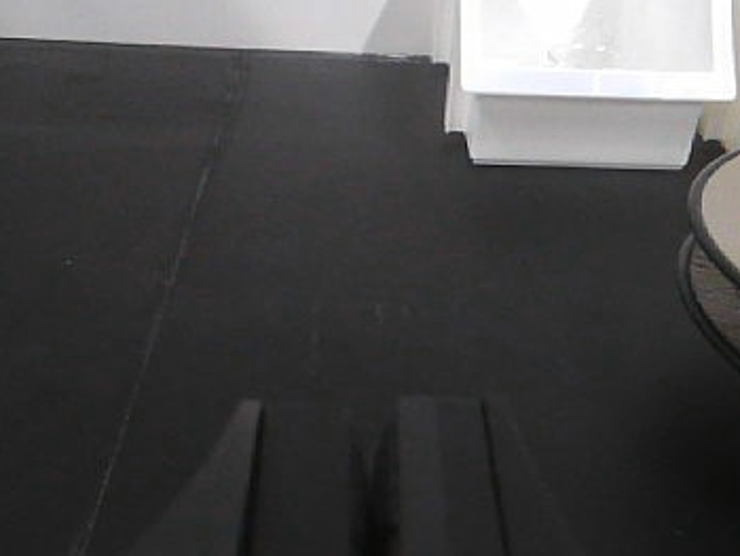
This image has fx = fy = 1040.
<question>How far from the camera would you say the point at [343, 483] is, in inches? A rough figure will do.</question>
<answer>4 in</answer>
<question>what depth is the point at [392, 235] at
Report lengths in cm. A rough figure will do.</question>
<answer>54 cm</answer>
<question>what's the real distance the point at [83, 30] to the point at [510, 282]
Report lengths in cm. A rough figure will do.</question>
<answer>45 cm</answer>
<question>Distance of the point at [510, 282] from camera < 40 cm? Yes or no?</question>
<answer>No</answer>
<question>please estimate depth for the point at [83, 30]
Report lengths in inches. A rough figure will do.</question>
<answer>31 in</answer>
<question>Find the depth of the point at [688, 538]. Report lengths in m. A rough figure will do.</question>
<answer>0.36 m</answer>
